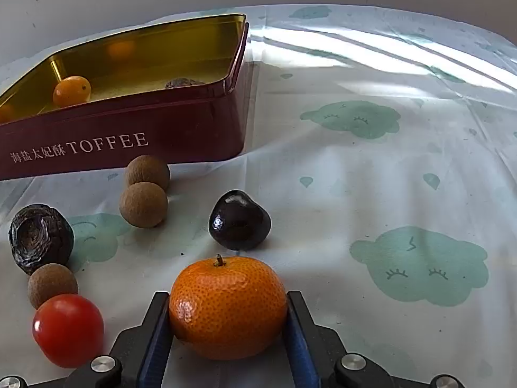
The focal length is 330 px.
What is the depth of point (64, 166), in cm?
21.4
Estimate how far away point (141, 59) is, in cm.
32.1
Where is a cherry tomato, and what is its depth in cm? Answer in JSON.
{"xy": [66, 323], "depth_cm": 11.0}
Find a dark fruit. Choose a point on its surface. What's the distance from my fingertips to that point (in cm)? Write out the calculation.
Where the fingertips would meet: pixel (230, 310), depth: about 12.9 cm
Dark fruit: pixel (240, 223), depth: about 14.0 cm
Ahead = object depth - fingertip depth = 14.0 - 12.9 = 1.1 cm
Right of the fingertips: about 0.4 cm
Down from the fingertips: about -3.5 cm
Distance = sqrt(ahead^2 + right^2 + down^2) = sqrt(1.1^2 + 0.4^2 + (-3.5)^2) = 3.7 cm
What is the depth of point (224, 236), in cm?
14.4
